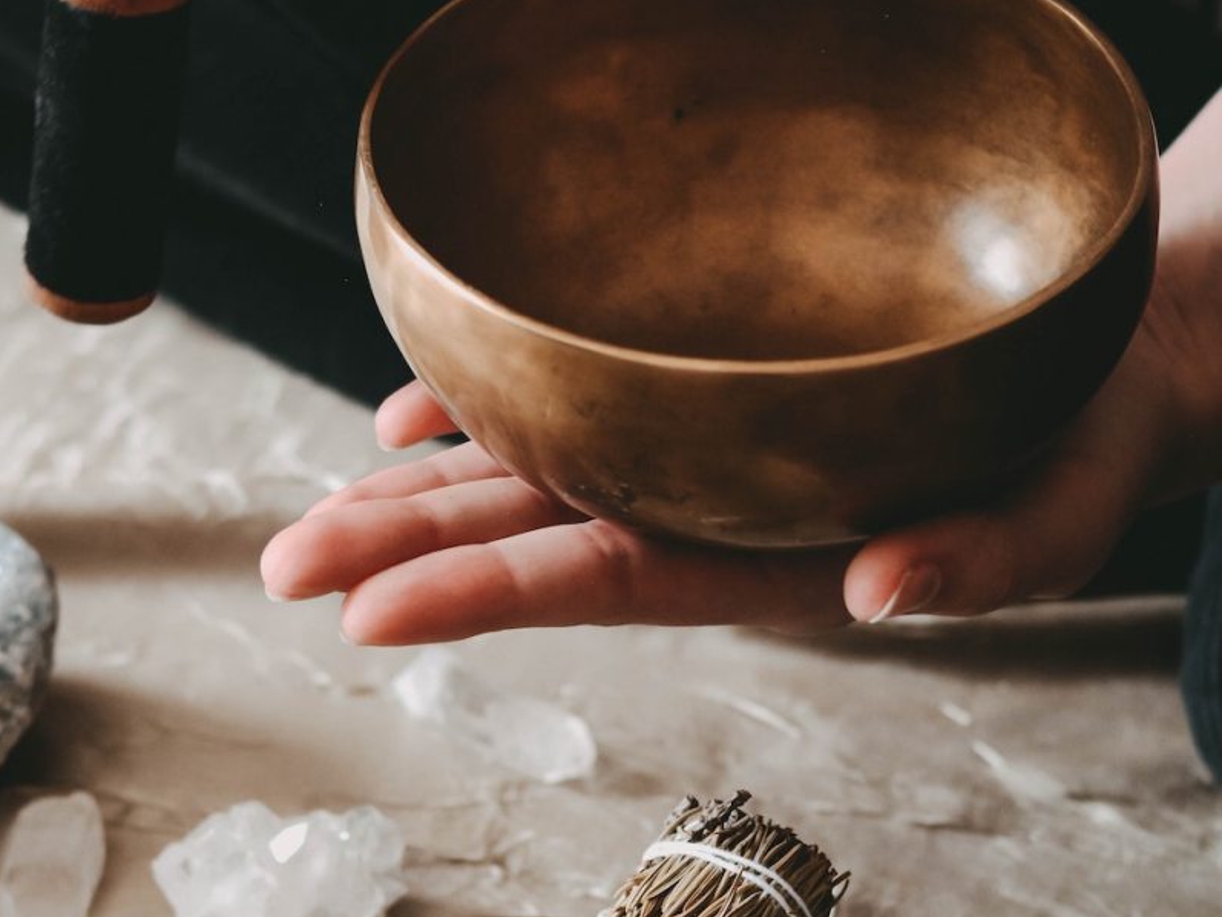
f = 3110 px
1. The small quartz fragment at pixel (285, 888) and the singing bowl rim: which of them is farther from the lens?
The farther one is the small quartz fragment.
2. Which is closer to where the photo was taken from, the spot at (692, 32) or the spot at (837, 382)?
The spot at (837, 382) is nearer.
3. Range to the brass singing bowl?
Roughly 592 mm from the viewpoint.
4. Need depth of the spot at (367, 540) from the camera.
I'd say 544 mm.
